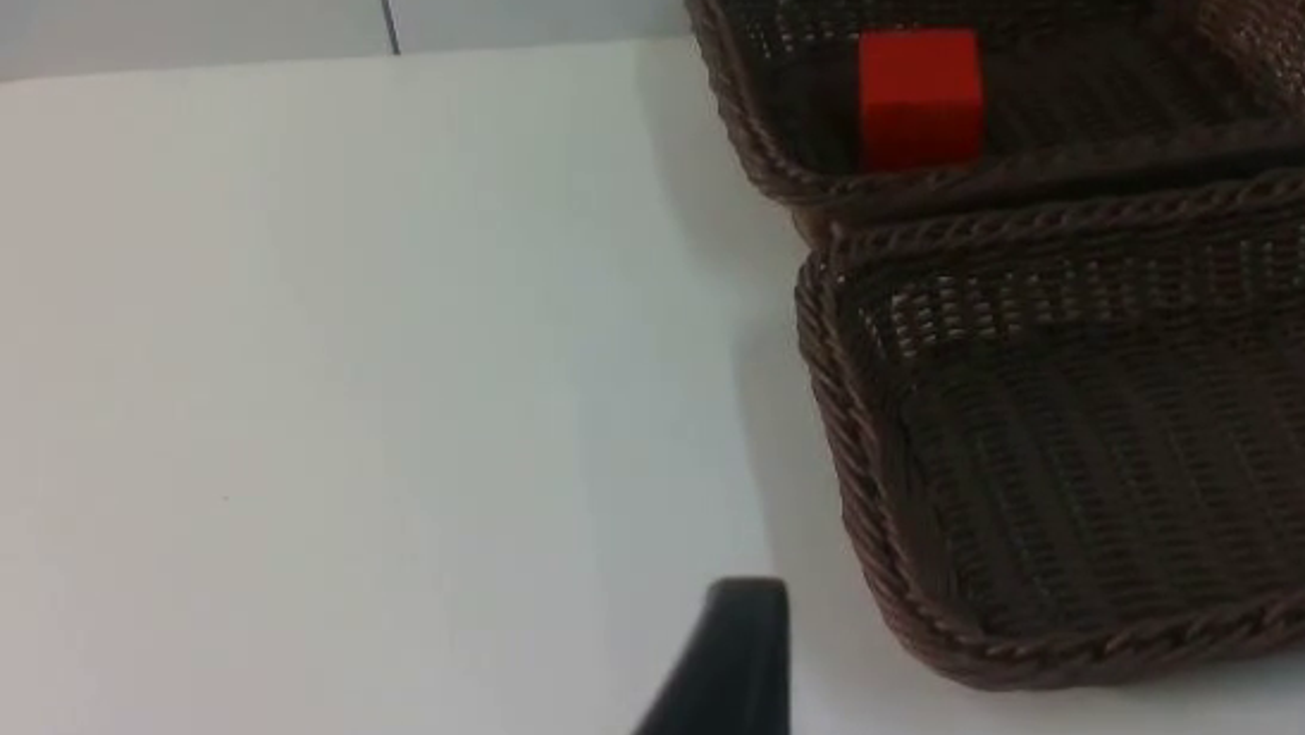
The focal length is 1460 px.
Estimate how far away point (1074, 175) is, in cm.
56.9
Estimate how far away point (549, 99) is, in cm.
71.5
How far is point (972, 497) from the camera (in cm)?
51.9
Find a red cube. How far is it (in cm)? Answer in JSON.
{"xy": [919, 75], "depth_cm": 61.2}
